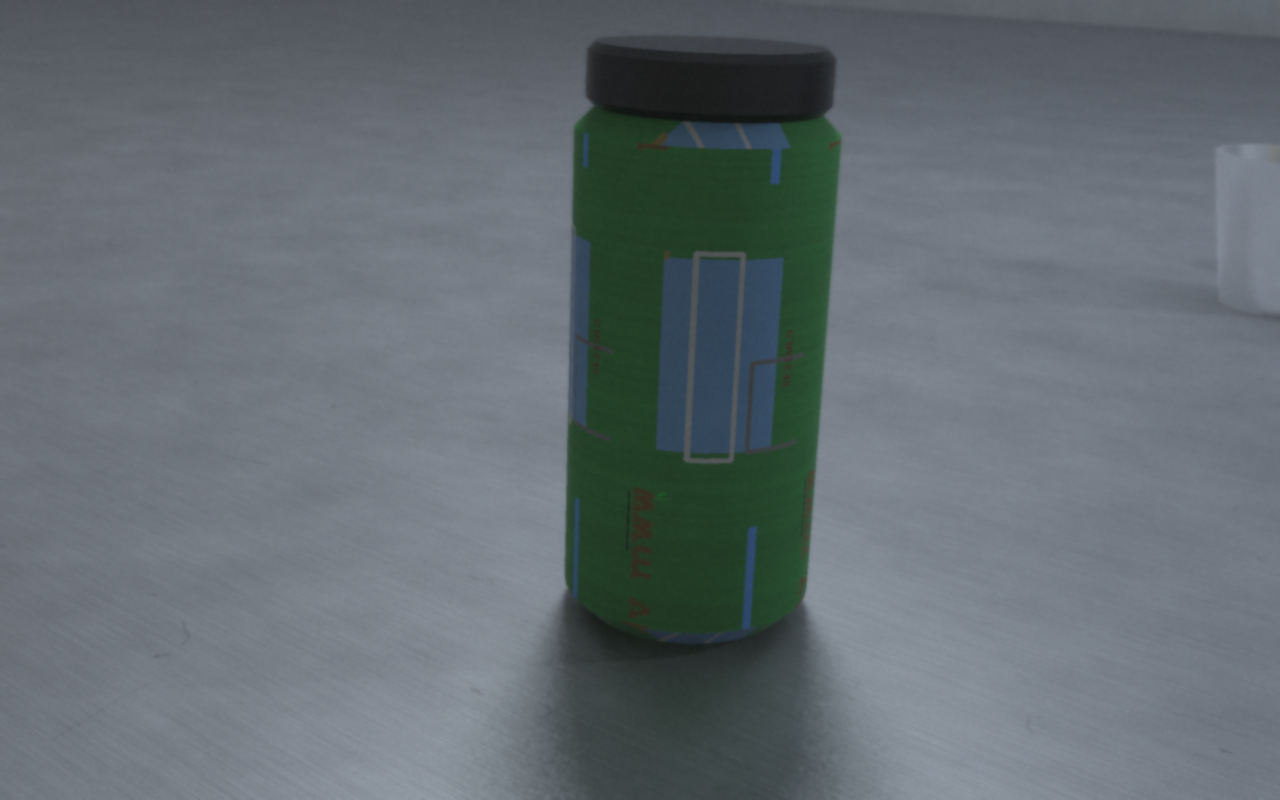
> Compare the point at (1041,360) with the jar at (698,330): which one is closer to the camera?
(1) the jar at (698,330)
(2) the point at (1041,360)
(1) the jar at (698,330)
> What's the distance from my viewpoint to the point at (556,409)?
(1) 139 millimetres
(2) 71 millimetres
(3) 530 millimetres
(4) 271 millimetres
(3) 530 millimetres
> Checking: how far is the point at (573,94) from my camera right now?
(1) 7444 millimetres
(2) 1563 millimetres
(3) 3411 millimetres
(2) 1563 millimetres
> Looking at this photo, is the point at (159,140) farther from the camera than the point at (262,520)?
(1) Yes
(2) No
(1) Yes
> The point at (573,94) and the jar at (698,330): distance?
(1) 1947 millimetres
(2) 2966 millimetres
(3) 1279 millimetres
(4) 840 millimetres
(3) 1279 millimetres
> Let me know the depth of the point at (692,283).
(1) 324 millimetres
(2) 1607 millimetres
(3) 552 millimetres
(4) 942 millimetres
(1) 324 millimetres
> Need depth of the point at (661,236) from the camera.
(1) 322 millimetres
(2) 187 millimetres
(1) 322 millimetres
